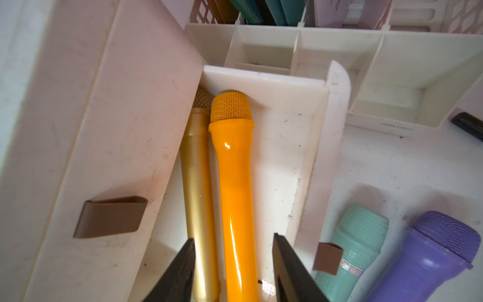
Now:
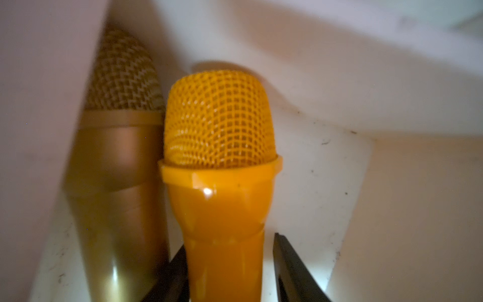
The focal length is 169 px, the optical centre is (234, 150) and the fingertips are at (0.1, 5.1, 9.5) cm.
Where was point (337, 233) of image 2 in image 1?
[297, 168]
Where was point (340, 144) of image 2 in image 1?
[293, 121]
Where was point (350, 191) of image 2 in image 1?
[301, 144]
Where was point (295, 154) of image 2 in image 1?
[270, 128]
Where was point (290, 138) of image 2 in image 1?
[267, 120]
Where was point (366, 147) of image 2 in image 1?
[307, 121]
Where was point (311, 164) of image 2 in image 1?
[279, 132]
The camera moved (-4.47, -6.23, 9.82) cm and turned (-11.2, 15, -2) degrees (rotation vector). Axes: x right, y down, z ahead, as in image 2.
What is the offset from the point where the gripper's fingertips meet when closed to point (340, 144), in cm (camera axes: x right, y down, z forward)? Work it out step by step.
Match in image 1: (293, 121)
Lens distortion: small
Corrected for the turn = (293, 121) rotated by (11.2, -15, 2) degrees = (250, 89)
Shift in x = 250 - 340 = -90 px
Pixels from centre = 250 - 234 = 16 px
Depth = (focal length × move right - pixels from centre × move ahead) / shift = (169 × (-4.47) - 16 × 9.82) / (-90) = (-755.43 - 157.12) / (-90) = -912.55 / (-90) = 10.1 cm
Right of the camera = (x - centre x) × depth / focal length = (340 - 234) × 10.1 / 169 = 6.3 cm
Down from the camera = (y - centre y) × depth / focal length = (144 - 150) × 10.1 / 169 = -0.4 cm
Offset = (right, down, depth) - fingertips = (6.3, -0.4, 10.1) - (0.1, 5.1, 9.5) = (6.2, -5.5, 0.6) cm
Between the fingers? no
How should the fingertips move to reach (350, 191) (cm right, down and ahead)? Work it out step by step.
Match in image 1: (301, 144)
Lens distortion: small
Corrected for the turn = (301, 144) rotated by (11.2, -15, 2) degrees = (255, 113)
Shift in x = 255 - 350 = -95 px
Pixels from centre = 255 - 234 = 21 px
Depth = (focal length × move right - pixels from centre × move ahead) / shift = (169 × (-4.47) - 21 × 9.82) / (-95) = (-755.43 - 206.22) / (-95) = -961.65 / (-95) = 10.1 cm
Right of the camera ≈ 7.0 cm
Down from the camera ≈ 2.3 cm
Offset = (right, down, depth) - fingertips = (7.0, 2.3, 10.1) - (0.1, 5.1, 9.5) = (6.9, -2.8, 0.6) cm
Between the fingers? no
